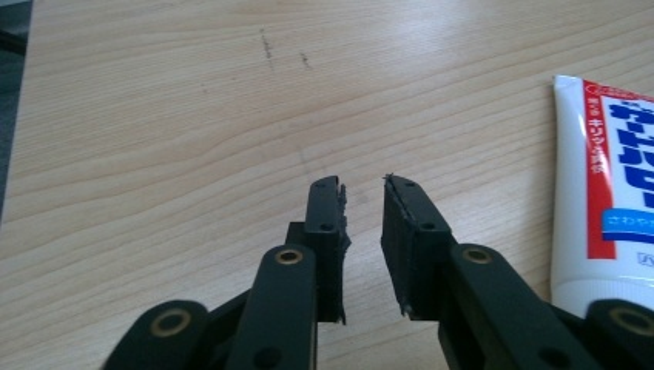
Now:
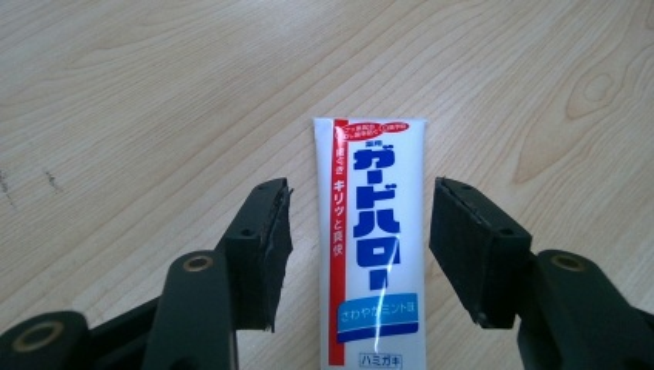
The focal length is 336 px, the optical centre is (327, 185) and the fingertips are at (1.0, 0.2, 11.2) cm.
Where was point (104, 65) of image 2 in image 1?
out of view
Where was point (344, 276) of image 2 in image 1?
[610, 189]
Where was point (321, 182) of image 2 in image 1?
[571, 119]
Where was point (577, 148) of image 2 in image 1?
out of view
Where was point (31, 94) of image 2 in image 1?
out of view
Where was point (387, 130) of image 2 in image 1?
[644, 99]
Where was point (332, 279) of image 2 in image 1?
[591, 190]
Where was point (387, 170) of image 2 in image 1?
[648, 126]
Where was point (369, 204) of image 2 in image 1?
[633, 144]
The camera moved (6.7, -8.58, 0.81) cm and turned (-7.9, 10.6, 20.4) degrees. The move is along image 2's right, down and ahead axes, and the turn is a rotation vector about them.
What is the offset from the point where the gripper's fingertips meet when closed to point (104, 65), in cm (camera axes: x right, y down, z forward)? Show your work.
Match in image 1: out of view, so can't triangulate
Estimated depth ≈ 20.5 cm
Right of the camera ≈ -13.8 cm
Down from the camera ≈ -7.4 cm
Offset = (right, down, depth) − fingertips = (-13.8, -7.4, 20.5) − (1.0, 0.2, 11.2) = (-14.8, -7.6, 9.3) cm
Between the fingers? no
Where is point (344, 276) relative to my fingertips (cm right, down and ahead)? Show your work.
Match in image 1: (610, 189)
Lens distortion: small
Without the rotation = (610, 189) rotated by (7.9, -10.6, -20.4) degrees = (502, 66)
Shift in y = 66 − 276 = -210 px
Pixels from centre = 66 − 185 = -119 px
Depth = (focal length × move down − pixels from centre × move ahead) / shift = (336 × (-8.58) − (-119) × 0.81) / (-210) = (-2882.88 − (-96.39)) / (-210) = -2786.49 / (-210) = 13.3 cm
Right of the camera = (x − centre x) × depth / focal length = (344 − 327) × 13.3 / 336 = 0.7 cm
Down from the camera = (y − centre y) × depth / focal length = (276 − 185) × 13.3 / 336 = 3.6 cm
Offset = (right, down, depth) − fingertips = (0.7, 3.6, 13.3) − (1.0, 0.2, 11.2) = (-0.3, 3.4, 2.1) cm
Between the fingers? no
